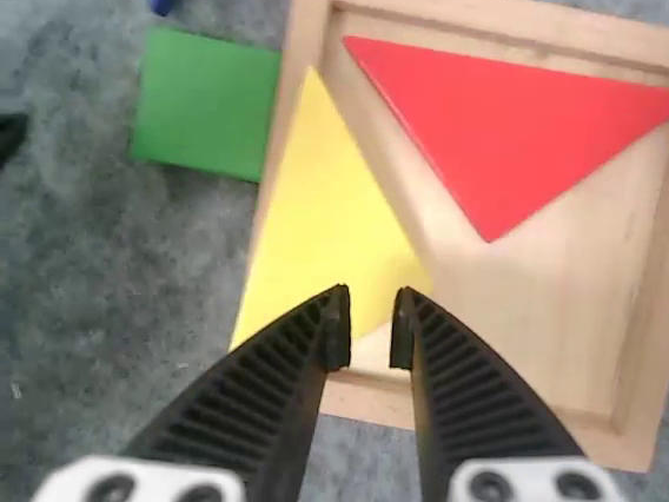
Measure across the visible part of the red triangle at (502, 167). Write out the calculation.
Physical span ≈ 4.8 cm
Endpoints: (491, 240), (519, 65)
Span in pixels = √((519 - 491)² + (240 - 65)²) = 177 px
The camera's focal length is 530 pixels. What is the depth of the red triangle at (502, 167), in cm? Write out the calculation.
Depth = focal length × physical span / span in pixels = 530 × 4.8 / 177 = 14.4 cm
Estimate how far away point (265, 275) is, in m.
0.141
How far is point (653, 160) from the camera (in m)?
0.152
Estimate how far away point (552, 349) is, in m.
0.156
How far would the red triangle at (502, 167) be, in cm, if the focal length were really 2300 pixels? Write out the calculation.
Depth = focal length × physical span / span in pixels = 2300 × 4.8 / 177 = 62.4 cm
